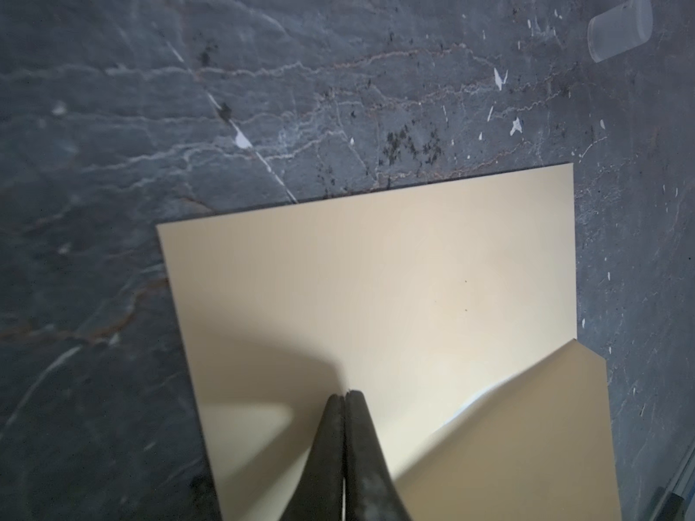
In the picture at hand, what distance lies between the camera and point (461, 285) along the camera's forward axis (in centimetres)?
13.1

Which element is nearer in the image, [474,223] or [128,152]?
[128,152]

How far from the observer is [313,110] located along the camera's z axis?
0.292ft

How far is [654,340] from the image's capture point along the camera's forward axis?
0.296m

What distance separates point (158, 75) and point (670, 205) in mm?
448

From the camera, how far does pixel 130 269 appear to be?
2.70 inches

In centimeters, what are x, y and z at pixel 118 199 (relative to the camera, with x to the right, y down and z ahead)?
(-5.3, -1.3, 6.6)

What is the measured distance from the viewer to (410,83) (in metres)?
0.108

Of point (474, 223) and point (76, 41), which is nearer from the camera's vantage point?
point (76, 41)

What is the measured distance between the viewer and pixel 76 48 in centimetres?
6.0

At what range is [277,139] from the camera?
8.4 cm

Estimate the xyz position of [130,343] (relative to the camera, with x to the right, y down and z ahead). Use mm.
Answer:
(-52, 18, 70)

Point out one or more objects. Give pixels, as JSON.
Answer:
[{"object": "clear plastic cap", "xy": [619, 27]}]

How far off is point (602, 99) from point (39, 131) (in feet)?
0.959

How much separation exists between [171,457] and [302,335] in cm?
4.3

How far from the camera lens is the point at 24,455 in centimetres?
6.2

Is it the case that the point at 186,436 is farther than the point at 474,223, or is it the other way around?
the point at 474,223
